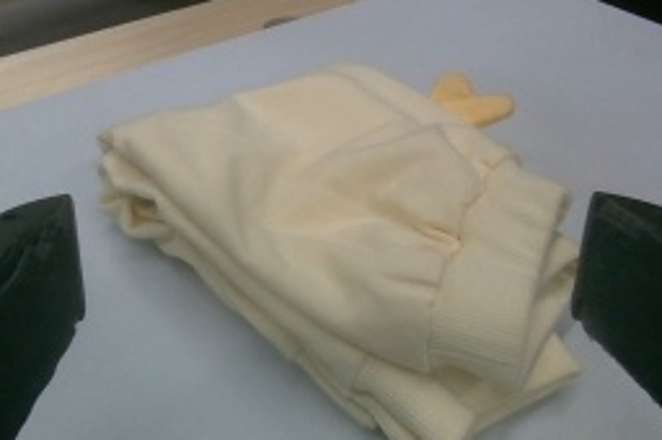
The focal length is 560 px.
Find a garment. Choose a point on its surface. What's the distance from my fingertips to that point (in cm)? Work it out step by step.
Where the fingertips would meet: pixel (317, 221), depth ~ 11.4 cm
Garment: pixel (342, 234), depth ~ 21.7 cm
Ahead = object depth - fingertip depth = 21.7 - 11.4 = 10.3 cm
Right of the fingertips ~ 1.9 cm
Down from the fingertips ~ 1.2 cm
Total distance = sqrt(ahead**2 + right**2 + down**2) = sqrt(10.3**2 + 1.9**2 + 1.2**2) = 10.5 cm
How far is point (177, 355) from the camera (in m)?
0.222
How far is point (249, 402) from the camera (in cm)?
20.9
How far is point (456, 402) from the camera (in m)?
0.186
